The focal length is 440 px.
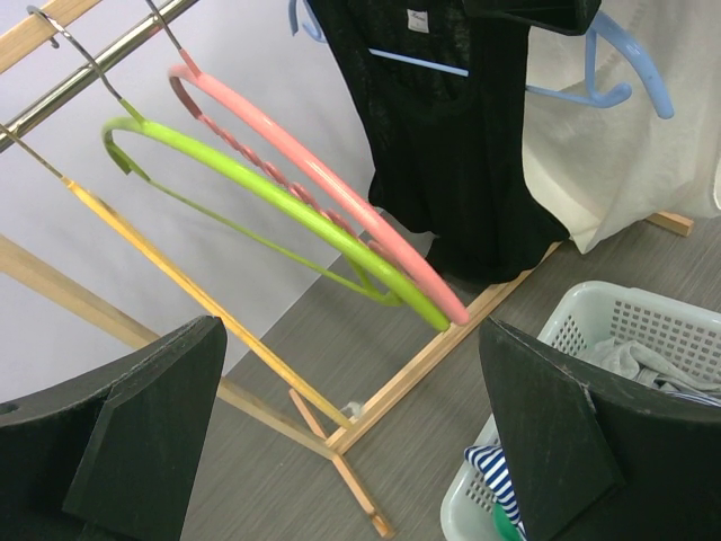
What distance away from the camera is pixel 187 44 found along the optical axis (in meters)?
0.57

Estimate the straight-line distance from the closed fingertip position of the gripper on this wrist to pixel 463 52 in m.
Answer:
0.32

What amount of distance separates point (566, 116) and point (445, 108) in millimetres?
191

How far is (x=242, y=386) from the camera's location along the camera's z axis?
2.657 ft

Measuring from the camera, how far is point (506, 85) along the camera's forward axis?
1.190 feet

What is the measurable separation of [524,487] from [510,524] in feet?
1.40

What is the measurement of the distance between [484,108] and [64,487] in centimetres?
40.7

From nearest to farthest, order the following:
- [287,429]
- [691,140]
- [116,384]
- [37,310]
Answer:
[116,384], [691,140], [287,429], [37,310]

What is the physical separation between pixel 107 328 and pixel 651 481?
0.37 m

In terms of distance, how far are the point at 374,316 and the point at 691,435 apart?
72.7cm

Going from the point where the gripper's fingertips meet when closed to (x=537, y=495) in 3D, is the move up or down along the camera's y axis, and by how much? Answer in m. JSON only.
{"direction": "down", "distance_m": 0.034}

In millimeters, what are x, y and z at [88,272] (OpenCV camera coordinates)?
(-382, -1, 613)

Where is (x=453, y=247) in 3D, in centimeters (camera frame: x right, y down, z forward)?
(14.1, -3.9, 68.0)

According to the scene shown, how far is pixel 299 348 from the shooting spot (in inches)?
31.67

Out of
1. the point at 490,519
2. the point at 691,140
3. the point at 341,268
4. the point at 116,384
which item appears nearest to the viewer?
the point at 116,384

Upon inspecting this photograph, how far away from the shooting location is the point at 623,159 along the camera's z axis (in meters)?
0.52

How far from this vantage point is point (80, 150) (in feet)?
1.80

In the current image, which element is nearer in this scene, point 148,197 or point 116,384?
point 116,384

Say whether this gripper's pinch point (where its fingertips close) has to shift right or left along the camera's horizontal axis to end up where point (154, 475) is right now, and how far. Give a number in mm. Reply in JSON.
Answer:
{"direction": "left", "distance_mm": 43}

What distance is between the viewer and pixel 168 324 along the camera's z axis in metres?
0.72

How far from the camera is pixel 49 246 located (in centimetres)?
57.0

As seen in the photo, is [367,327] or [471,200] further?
[367,327]

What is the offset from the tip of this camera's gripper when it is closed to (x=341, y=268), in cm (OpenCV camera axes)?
(-3.6, -2.6, 73.0)

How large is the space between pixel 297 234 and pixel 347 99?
0.830 feet

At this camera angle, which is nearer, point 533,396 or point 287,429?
point 533,396

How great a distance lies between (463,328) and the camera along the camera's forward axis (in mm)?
664

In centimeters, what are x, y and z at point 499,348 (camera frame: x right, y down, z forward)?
(4.1, 2.2, 13.1)
